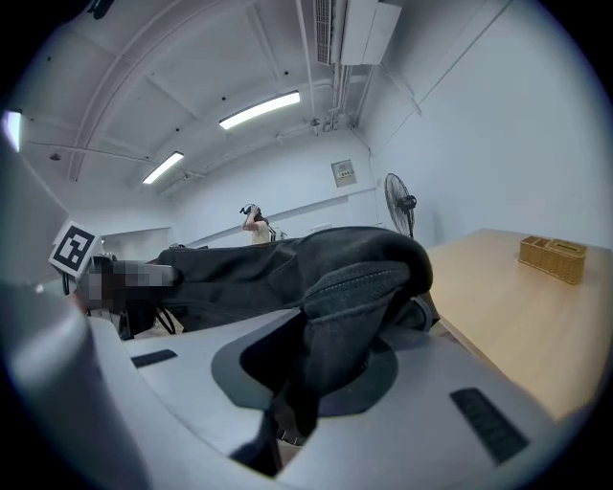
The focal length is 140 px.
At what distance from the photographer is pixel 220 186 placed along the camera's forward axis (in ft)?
11.08

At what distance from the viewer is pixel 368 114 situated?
6.891 feet

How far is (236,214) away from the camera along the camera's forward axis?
3.48 meters

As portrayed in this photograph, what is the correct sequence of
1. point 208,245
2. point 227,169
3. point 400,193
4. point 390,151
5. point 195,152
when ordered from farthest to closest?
point 208,245 > point 227,169 > point 195,152 > point 390,151 > point 400,193

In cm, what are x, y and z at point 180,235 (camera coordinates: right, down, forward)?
(-421.4, -16.7, 386.7)

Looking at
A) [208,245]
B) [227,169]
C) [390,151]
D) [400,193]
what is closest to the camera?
[400,193]

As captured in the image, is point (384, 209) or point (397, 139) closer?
point (397, 139)

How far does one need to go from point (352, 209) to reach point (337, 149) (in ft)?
4.57

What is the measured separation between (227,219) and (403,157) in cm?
402.6

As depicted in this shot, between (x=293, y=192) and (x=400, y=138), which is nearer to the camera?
(x=400, y=138)

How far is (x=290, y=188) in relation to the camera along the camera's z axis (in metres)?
3.20

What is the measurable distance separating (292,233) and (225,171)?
2.42 metres

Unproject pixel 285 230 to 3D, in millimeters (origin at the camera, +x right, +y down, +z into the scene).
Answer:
(-549, -265, 3494)

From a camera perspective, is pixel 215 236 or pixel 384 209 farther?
pixel 215 236

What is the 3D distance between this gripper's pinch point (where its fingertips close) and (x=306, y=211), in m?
3.31

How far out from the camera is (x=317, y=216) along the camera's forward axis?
10.885 feet

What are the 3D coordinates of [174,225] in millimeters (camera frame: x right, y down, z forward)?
(-4475, -524, 3827)

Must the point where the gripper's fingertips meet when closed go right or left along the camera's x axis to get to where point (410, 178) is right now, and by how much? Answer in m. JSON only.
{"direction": "right", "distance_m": 1.491}

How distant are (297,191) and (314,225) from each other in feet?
2.85

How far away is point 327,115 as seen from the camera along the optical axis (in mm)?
2394

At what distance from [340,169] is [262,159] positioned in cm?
185.0

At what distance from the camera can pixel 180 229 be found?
150.30 inches

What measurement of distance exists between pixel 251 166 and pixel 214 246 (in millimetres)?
2460

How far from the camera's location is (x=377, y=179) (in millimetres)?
2802

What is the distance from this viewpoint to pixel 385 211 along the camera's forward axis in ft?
9.29

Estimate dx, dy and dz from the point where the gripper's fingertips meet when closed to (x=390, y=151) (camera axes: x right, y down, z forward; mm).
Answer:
(1372, -1545, 1898)
